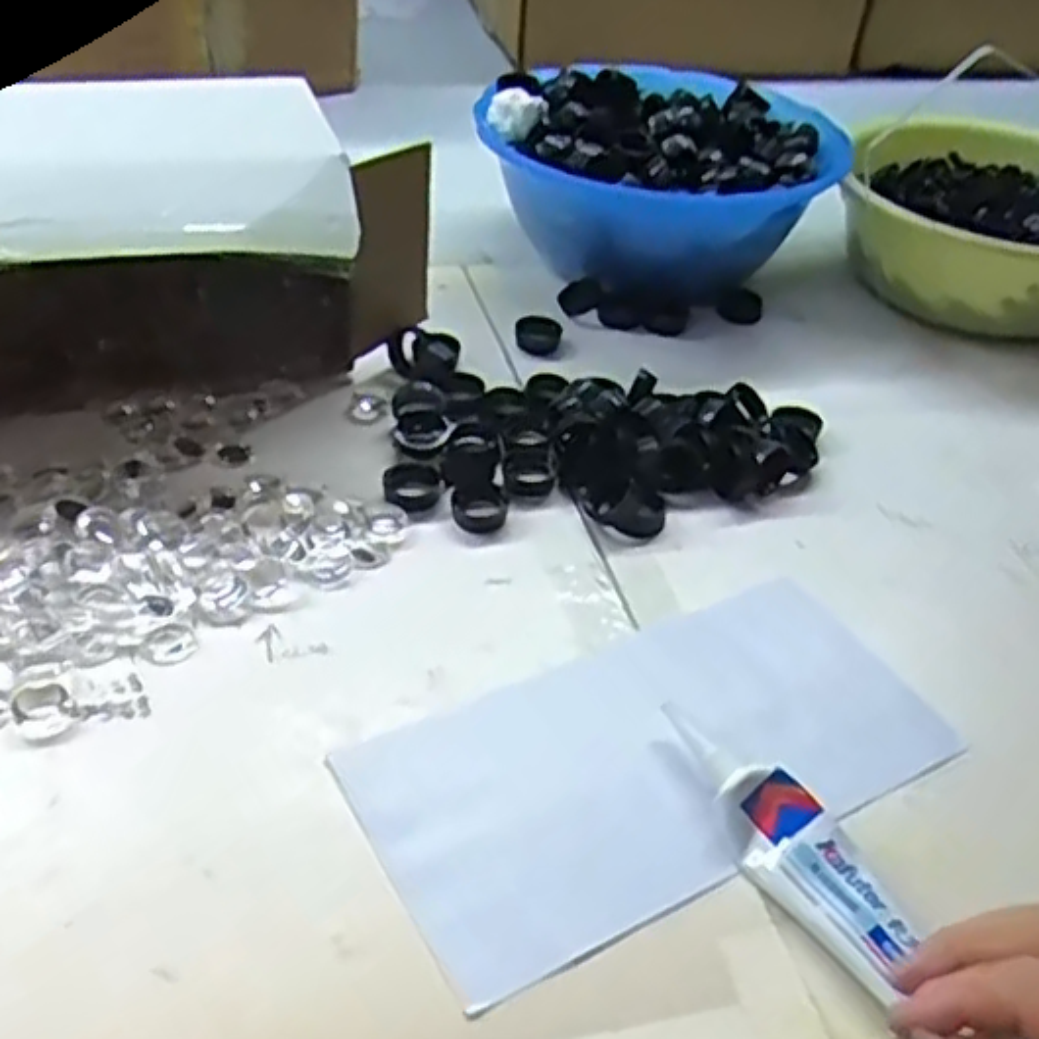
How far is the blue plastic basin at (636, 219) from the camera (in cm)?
76.1
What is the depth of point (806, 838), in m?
0.388
